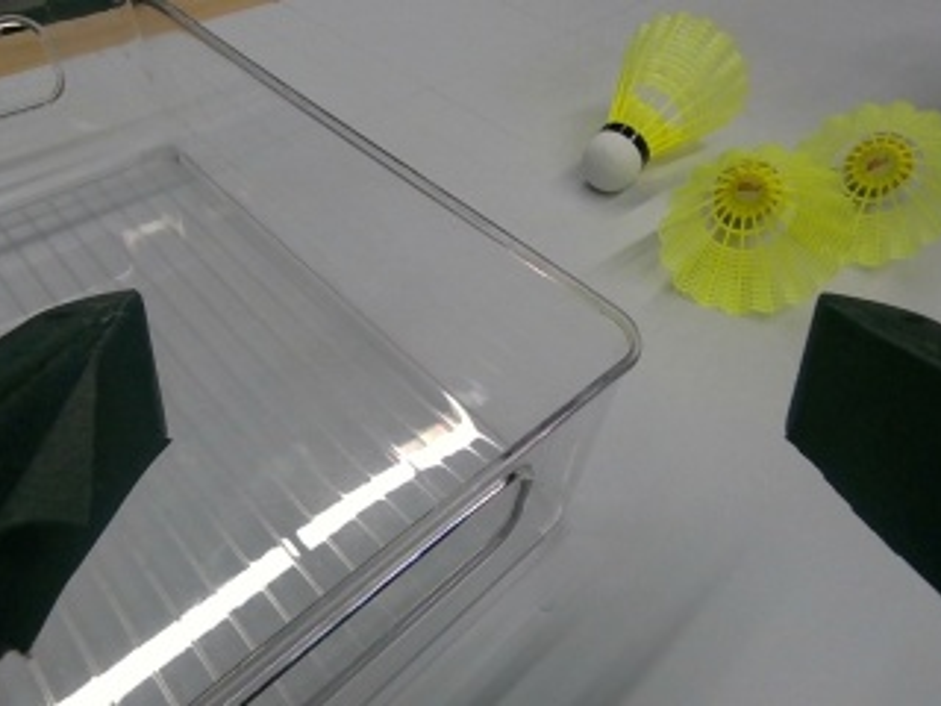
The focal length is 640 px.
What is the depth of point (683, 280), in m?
0.25
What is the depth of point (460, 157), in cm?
31.0
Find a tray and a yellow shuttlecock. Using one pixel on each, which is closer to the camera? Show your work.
Tray: pixel (392, 360), depth ≈ 22.5 cm
Yellow shuttlecock: pixel (683, 89), depth ≈ 29.0 cm
Compare the depths: 22.5 < 29.0
Answer: tray
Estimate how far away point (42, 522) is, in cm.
6.4
